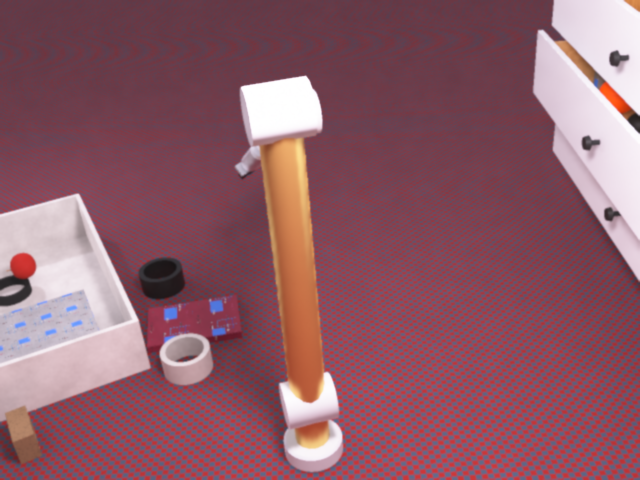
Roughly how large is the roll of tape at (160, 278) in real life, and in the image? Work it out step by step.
Physical span ≈ 9.2 cm
Edges: (141, 283), (182, 273)
Apparent span = √((182 - 141)² + (283 - 273)²) = 42 px
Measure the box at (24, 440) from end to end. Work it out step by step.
Physical span ≈ 9.6 cm
Edges: (14, 409), (31, 459)
Apparent span = √((31 - 14)² + (459 - 409)²) = 53 px
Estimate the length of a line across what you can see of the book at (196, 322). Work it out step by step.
Physical span ≈ 19.2 cm
Edges: (148, 330), (239, 316)
Apparent span = √((239 - 148)² + (330 - 316)²) = 92 px
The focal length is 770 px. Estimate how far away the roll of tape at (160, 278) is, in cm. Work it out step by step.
Distance = focal length · physical span / apparent span = 770 · 9.2 / 42 = 168.7 cm
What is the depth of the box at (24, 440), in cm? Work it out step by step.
Distance = focal length · physical span / apparent span = 770 · 9.6 / 53 = 139.5 cm
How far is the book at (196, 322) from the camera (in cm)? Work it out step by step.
Distance = focal length · physical span / apparent span = 770 · 19.2 / 92 = 160.7 cm
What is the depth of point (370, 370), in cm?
147.5
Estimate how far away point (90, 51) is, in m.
3.322
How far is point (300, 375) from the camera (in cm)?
118.2
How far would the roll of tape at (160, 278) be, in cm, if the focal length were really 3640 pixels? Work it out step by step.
Distance = focal length · physical span / apparent span = 3640 · 9.2 / 42 = 797.3 cm
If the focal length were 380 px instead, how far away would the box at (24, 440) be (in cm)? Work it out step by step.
Distance = focal length · physical span / apparent span = 380 · 9.6 / 53 = 68.8 cm
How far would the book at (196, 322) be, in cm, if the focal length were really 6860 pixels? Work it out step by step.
Distance = focal length · physical span / apparent span = 6860 · 19.2 / 92 = 1431.7 cm
